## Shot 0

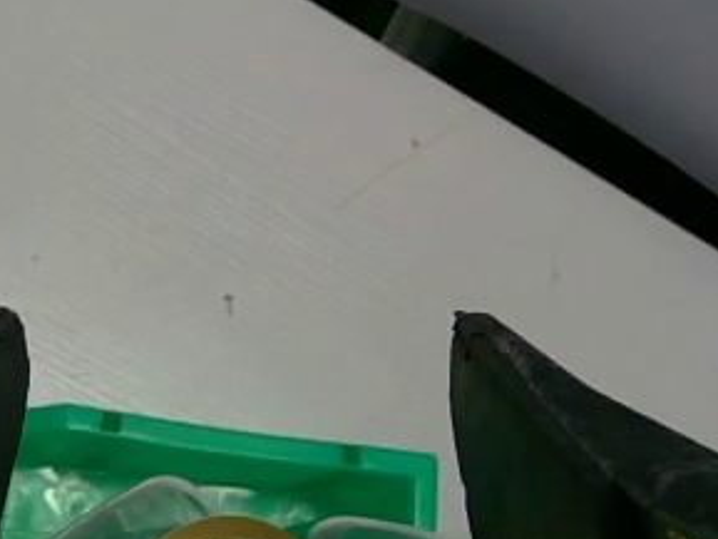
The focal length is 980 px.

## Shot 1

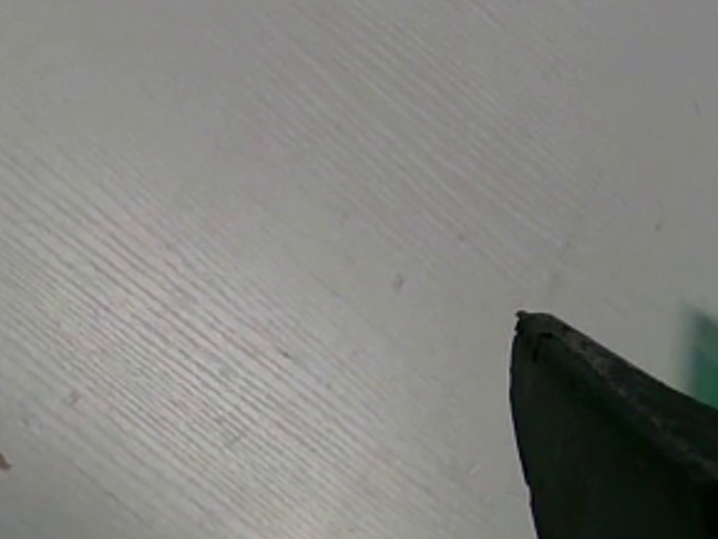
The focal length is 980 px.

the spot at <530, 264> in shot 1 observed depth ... 15.3 inches.
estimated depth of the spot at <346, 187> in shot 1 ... 14.4 inches.
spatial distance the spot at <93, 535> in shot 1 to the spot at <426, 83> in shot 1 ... 8.2 inches.
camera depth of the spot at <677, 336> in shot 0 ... 21.0 inches.
